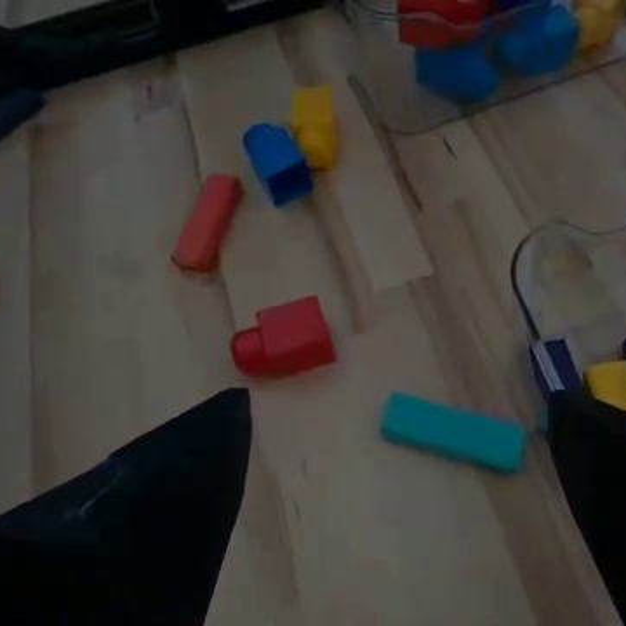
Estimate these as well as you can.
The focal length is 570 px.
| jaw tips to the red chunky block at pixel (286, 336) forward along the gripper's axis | 20.5 cm |
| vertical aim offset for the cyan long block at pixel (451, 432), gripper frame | down: 11.1 cm |
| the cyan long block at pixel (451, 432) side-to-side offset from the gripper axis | right: 4.3 cm |
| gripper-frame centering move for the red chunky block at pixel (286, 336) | left: 4.9 cm, down: 7.0 cm |
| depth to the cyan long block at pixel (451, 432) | 30.6 cm |
